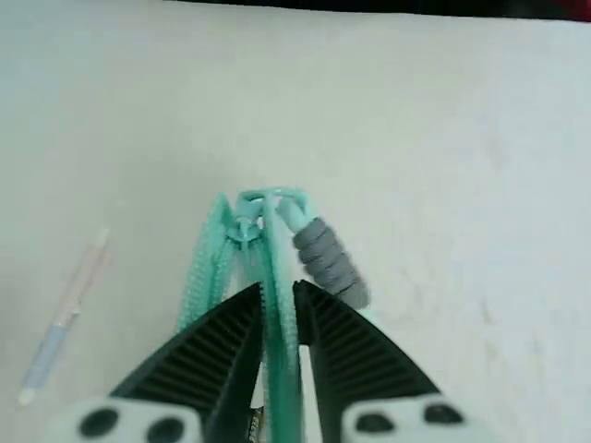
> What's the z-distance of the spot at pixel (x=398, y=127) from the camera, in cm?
33.9 cm
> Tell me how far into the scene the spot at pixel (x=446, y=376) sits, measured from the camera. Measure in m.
0.293 m
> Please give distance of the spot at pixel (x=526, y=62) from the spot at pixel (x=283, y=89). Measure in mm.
200 mm
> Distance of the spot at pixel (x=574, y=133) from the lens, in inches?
12.7 in
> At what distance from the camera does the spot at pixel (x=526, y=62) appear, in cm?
33.9 cm
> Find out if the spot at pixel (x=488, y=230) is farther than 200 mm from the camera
yes
